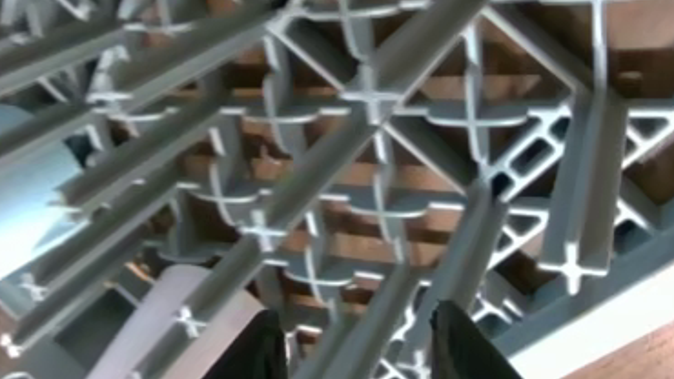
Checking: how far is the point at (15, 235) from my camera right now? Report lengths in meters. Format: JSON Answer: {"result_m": 0.267}
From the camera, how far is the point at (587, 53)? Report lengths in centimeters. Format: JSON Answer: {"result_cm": 17.7}
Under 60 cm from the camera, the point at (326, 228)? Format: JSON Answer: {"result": true}
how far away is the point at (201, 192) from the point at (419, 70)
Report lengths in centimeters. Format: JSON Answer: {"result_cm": 14.2}
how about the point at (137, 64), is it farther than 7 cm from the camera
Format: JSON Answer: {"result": true}
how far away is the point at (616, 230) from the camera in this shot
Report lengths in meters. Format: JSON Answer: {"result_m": 0.199}
